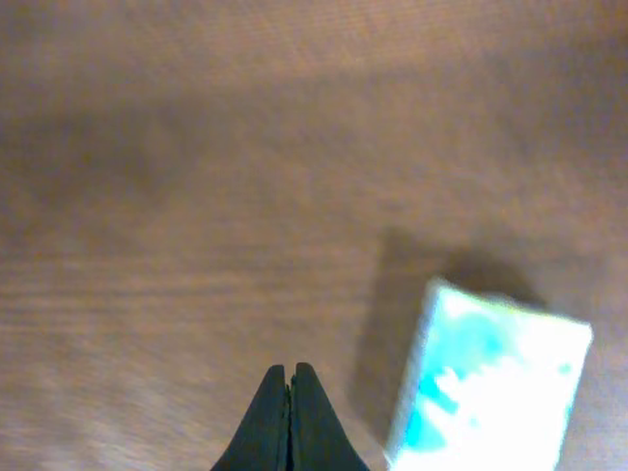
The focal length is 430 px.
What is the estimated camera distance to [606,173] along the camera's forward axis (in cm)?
17.3

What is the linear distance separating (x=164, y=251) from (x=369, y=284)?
0.092 metres

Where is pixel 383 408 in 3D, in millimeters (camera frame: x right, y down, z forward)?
(29, 73, 179)

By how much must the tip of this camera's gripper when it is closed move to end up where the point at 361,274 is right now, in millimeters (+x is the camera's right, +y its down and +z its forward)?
(26, -18, 86)

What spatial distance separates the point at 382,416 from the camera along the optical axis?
0.179 meters

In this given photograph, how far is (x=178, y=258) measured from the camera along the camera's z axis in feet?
0.619

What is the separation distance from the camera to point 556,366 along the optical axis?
14.3 centimetres

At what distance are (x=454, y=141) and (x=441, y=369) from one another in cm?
9.1

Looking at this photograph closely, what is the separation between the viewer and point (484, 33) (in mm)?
179

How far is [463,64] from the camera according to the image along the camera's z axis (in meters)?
0.179

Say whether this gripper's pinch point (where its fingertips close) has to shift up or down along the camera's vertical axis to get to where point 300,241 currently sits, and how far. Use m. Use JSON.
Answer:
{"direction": "up", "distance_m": 0.031}

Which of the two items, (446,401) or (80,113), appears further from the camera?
(80,113)

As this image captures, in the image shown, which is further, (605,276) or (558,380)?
(605,276)

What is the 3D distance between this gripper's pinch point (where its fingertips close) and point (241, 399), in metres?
0.101

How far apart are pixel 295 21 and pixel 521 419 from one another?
178 mm

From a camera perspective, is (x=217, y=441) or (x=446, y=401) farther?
(x=217, y=441)

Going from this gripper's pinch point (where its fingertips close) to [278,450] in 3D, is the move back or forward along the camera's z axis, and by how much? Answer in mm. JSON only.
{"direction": "back", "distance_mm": 34}

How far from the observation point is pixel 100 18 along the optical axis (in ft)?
0.638

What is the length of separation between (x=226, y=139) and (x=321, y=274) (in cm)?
7.3

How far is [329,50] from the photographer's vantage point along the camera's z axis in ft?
0.605

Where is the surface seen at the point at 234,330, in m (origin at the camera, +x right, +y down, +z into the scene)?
(-0.035, 0.042, 0.186)

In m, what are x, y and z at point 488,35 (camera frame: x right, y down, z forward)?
(0.072, -0.083, 0.178)

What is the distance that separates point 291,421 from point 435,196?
13.0cm

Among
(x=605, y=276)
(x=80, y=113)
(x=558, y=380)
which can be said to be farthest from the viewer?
(x=80, y=113)

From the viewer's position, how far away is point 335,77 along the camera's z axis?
0.603ft

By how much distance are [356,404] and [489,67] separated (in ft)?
0.496

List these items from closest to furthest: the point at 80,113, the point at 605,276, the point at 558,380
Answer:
1. the point at 558,380
2. the point at 605,276
3. the point at 80,113
